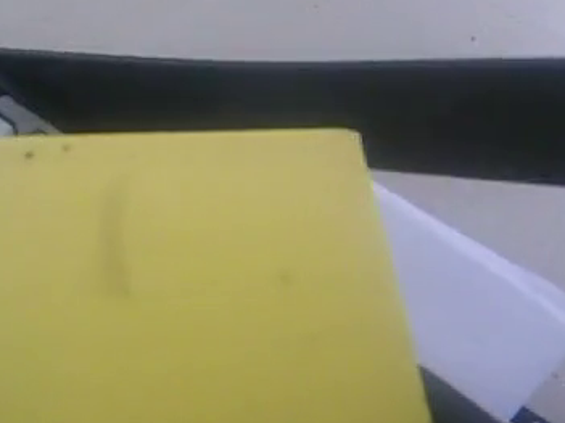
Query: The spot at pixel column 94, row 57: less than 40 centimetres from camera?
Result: Yes.
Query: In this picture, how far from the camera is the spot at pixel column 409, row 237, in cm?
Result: 21.3 centimetres.
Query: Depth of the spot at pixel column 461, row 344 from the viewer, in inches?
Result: 7.5 inches.
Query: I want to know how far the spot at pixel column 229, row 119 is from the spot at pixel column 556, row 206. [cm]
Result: 14.9 centimetres.
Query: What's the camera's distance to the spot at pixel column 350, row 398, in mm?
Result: 88 millimetres.
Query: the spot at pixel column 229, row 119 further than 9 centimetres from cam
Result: Yes.
